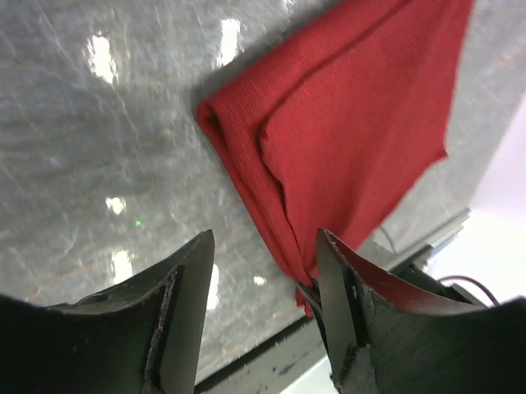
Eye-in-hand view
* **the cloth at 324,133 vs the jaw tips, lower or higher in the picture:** higher
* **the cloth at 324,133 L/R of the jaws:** right
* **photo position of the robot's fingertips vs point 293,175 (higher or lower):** lower
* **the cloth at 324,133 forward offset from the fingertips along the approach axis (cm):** 8.4
